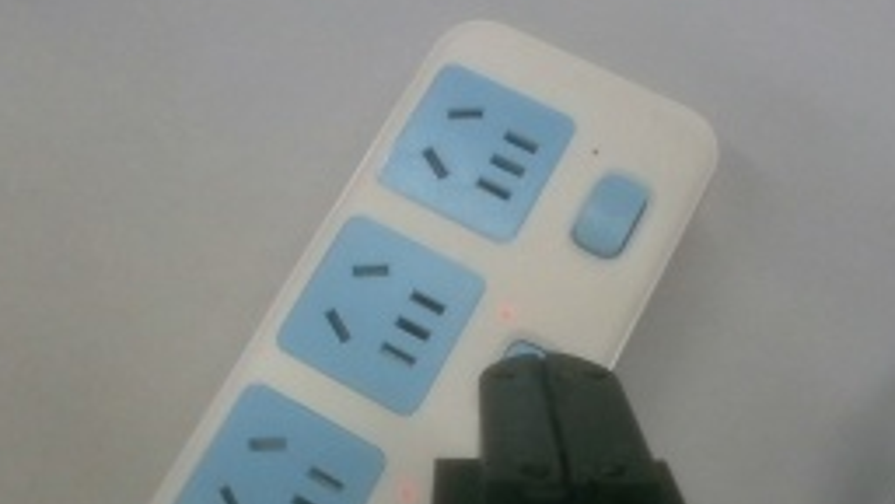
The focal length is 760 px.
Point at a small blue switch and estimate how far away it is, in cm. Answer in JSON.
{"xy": [617, 201], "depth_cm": 16.4}
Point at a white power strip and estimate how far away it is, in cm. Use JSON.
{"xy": [498, 236], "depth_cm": 16.4}
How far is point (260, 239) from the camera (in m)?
0.197
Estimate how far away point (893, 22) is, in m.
0.204
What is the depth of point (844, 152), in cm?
19.7
